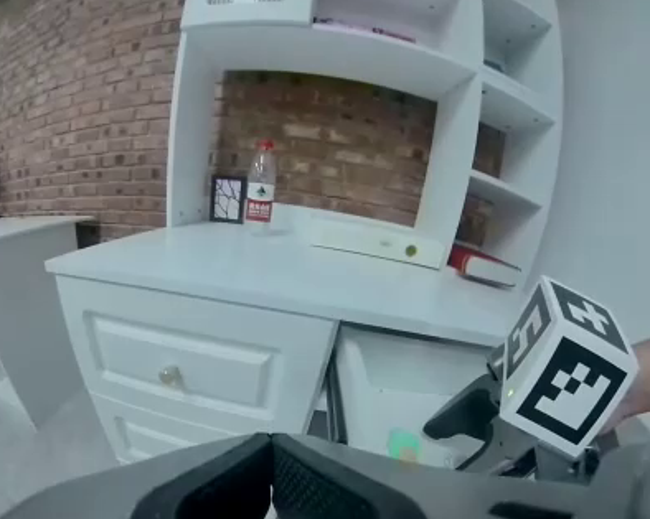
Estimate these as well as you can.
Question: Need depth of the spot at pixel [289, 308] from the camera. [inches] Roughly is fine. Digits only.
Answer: 10

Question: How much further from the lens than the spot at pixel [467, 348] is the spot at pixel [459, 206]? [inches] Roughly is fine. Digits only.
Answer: 11

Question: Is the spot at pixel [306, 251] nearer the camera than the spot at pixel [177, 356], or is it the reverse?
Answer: spot at pixel [177, 356]

